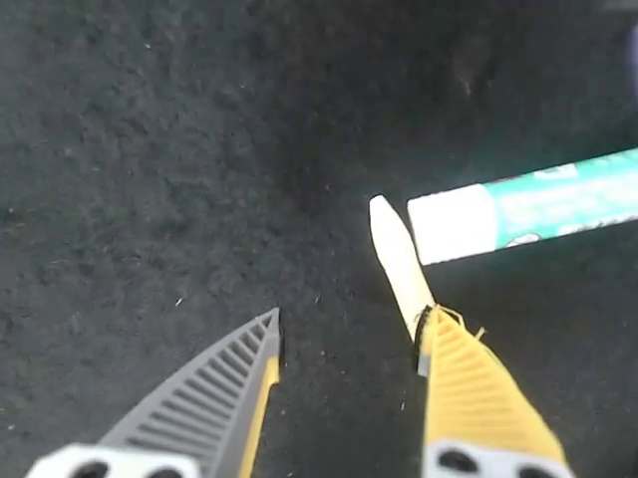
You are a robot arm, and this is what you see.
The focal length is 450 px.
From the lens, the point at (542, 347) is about 18.2 cm away.
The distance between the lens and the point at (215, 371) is 10.5 cm.
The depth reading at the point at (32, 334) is 18.3 cm.
